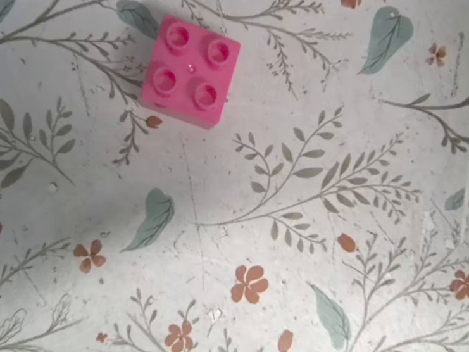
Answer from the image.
Can you estimate how wide the pink brick at pixel (191, 71) actually is? Report lengths in mm. Around 31 millimeters, I'd say.
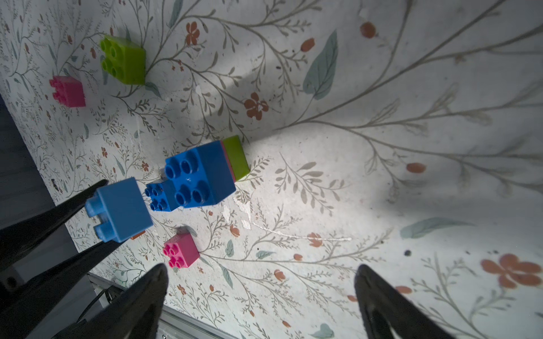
Can you estimate how wide the pink square plastic brick at pixel (68, 94) actually is? Report lengths in mm. Around 41 millimeters, I'd say.
